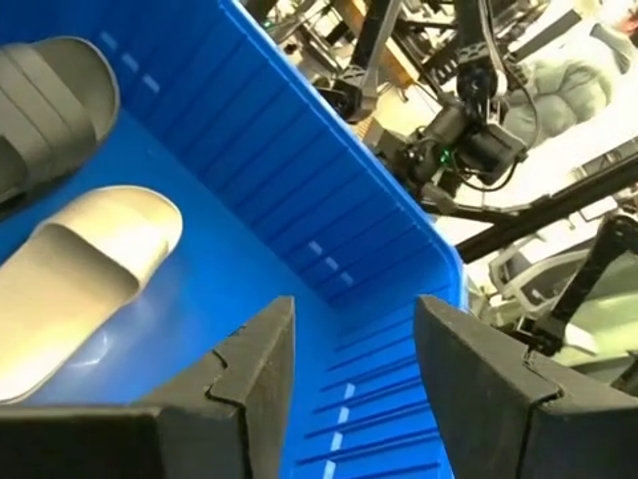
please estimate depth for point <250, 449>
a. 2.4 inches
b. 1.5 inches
a.
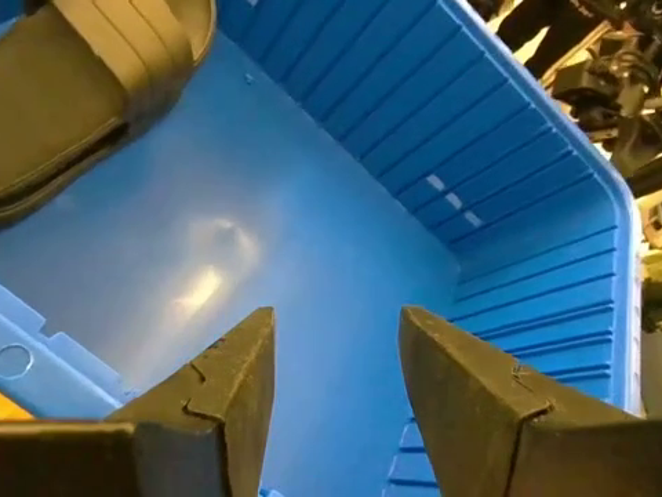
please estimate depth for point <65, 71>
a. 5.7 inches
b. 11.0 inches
b.
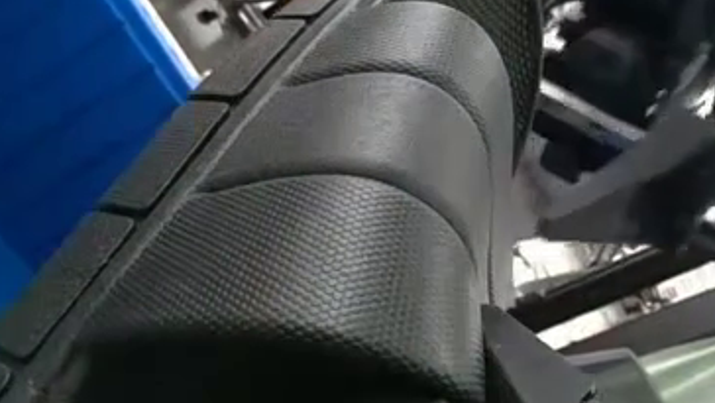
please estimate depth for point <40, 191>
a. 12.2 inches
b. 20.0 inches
b.
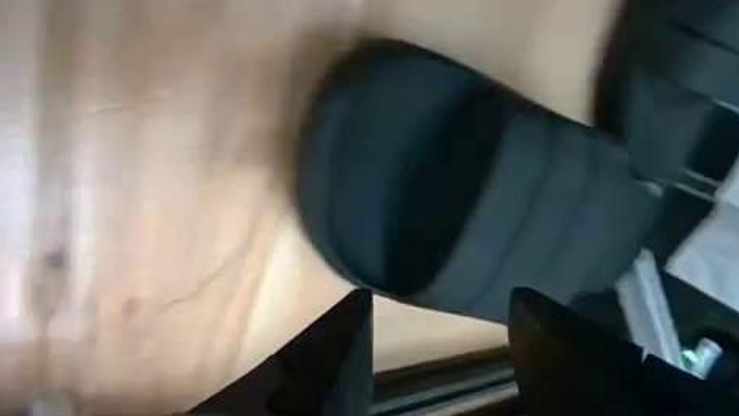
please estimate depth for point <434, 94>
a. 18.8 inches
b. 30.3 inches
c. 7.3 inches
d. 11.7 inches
c.
